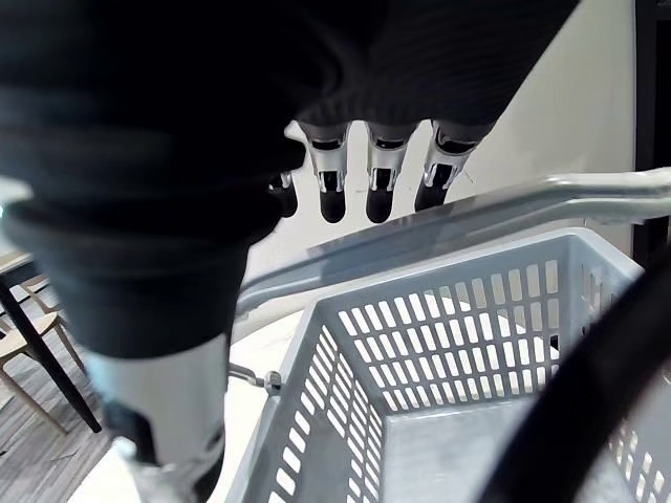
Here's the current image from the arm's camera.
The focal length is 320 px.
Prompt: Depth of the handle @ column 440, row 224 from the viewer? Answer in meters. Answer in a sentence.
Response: The camera sees the handle @ column 440, row 224 at a depth of 0.105 m.

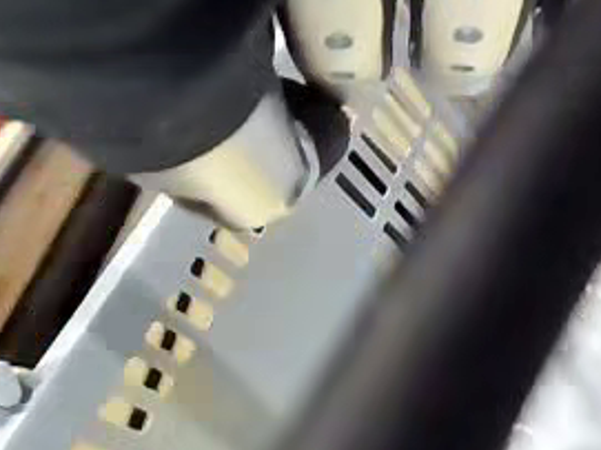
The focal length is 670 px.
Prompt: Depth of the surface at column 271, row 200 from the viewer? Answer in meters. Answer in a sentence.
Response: The camera sees the surface at column 271, row 200 at a depth of 0.109 m.

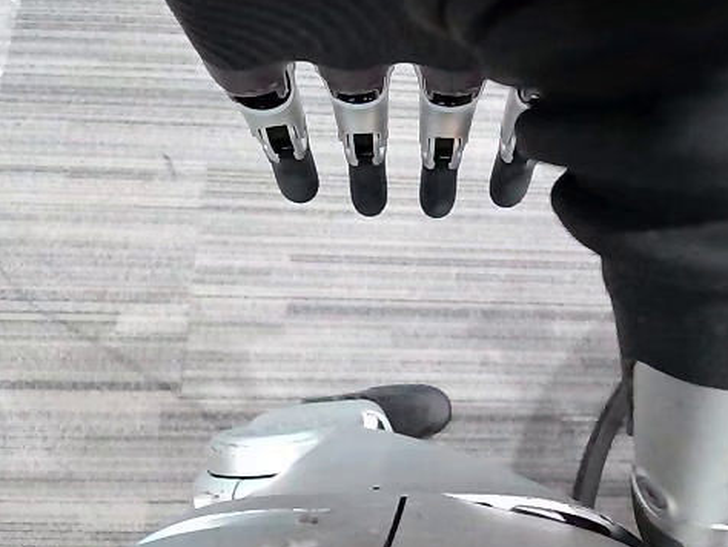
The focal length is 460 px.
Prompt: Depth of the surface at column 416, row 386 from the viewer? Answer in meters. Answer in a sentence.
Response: The camera sees the surface at column 416, row 386 at a depth of 0.529 m.

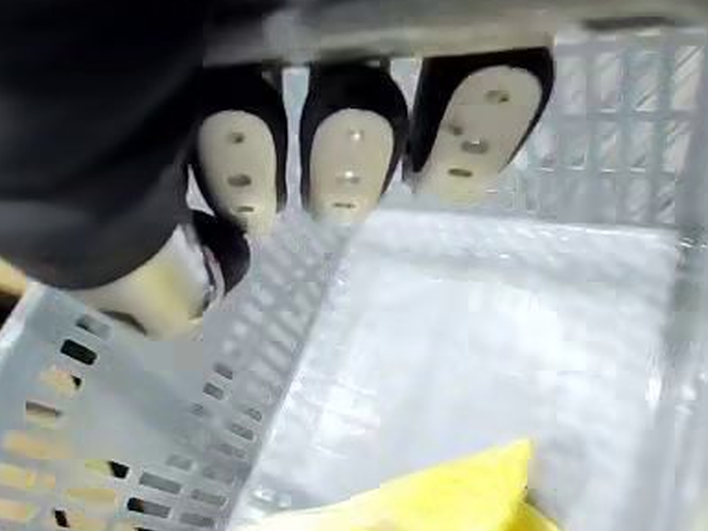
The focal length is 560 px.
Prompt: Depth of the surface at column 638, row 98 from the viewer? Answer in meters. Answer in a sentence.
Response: The camera sees the surface at column 638, row 98 at a depth of 0.272 m.

